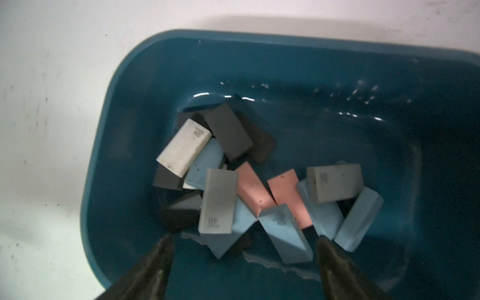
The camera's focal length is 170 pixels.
**Question:** Let me know the depth of the blue eraser at pixel (275, 218). Measure in centimeters. Just the number.
**Answer:** 13.0

**Question:** Grasp planning: width of the dark eraser at pixel (235, 142) in centimeters? Just the number.
**Answer:** 2.4

**Question:** How long is the dark eraser at pixel (235, 142) in centimeters? Just the number.
**Answer:** 4.6

**Question:** how far away is the dark eraser at pixel (235, 142) from the camera in this shot
Measure in centimeters. Just the number.
**Answer:** 14.3

